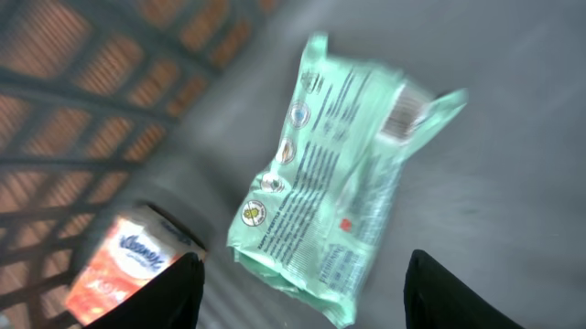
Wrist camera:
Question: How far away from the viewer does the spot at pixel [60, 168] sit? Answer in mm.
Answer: 140

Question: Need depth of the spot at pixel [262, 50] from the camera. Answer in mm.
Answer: 165

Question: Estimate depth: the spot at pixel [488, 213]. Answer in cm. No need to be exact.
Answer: 15

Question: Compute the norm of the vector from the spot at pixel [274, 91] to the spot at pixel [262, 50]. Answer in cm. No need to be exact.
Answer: 2

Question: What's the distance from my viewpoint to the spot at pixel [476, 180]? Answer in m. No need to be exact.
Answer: 0.15

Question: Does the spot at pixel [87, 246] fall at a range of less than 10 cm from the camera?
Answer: No

